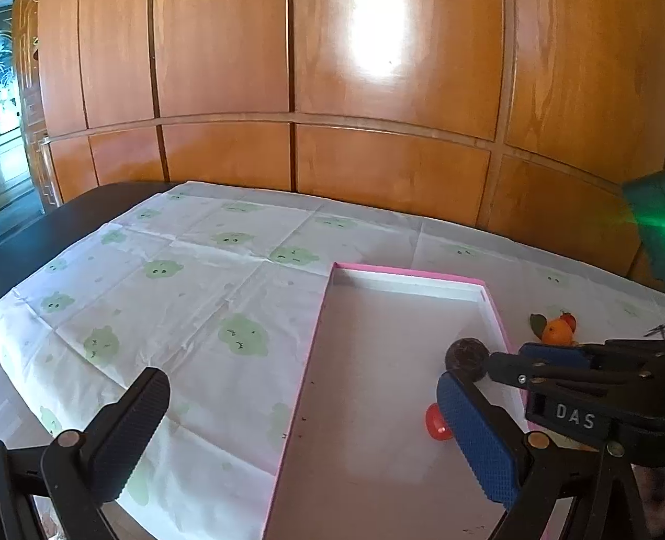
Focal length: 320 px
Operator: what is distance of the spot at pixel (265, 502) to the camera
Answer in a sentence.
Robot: It's roughly 0.178 m from the lens.
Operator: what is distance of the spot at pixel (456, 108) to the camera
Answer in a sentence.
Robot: It's roughly 0.474 m from the lens.
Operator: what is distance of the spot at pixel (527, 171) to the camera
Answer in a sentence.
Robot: It's roughly 0.484 m from the lens.
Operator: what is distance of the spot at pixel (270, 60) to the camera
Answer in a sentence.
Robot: It's roughly 0.523 m from the lens.
